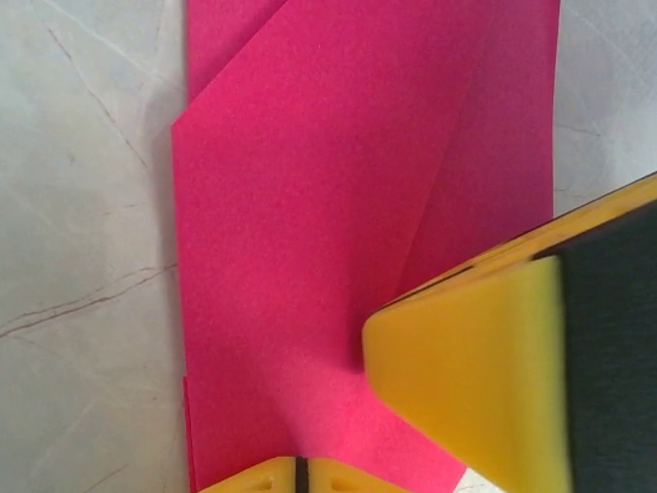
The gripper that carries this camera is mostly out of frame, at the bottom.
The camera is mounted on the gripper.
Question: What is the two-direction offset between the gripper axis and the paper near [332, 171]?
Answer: Right 0.6 cm; up 5.4 cm.

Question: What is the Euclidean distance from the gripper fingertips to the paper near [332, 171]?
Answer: 6.0 cm.

